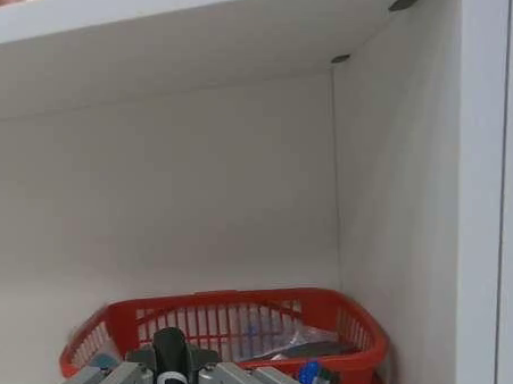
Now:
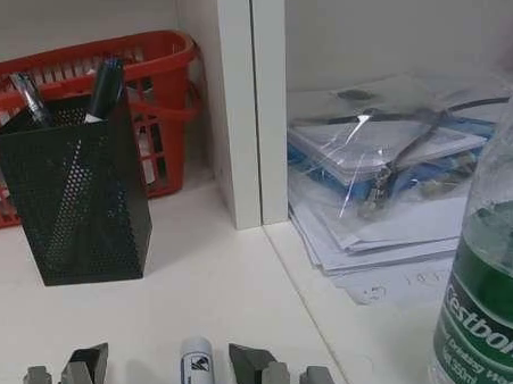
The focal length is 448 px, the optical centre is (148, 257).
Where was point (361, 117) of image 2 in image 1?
out of view
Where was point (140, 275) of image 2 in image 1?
out of view
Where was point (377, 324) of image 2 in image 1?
out of view
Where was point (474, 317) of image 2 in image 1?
out of view
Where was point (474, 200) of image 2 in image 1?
out of view
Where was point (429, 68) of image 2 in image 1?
out of view
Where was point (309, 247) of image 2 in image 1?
out of view
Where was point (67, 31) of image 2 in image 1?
[227, 277]
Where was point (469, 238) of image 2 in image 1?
out of view
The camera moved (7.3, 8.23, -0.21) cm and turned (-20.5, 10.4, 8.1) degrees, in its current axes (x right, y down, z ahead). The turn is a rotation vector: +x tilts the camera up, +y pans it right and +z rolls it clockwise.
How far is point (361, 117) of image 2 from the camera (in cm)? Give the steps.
Same point in image 1: out of view, so can't triangulate
Depth: about 30.8 cm
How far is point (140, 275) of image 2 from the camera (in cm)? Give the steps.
Same point in image 1: out of view, so can't triangulate
Depth: about 30.3 cm
